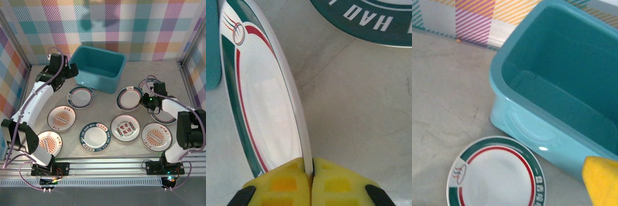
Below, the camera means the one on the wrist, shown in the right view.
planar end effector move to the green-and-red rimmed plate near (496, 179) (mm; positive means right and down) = 3, 208
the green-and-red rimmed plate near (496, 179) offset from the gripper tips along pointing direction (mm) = 162
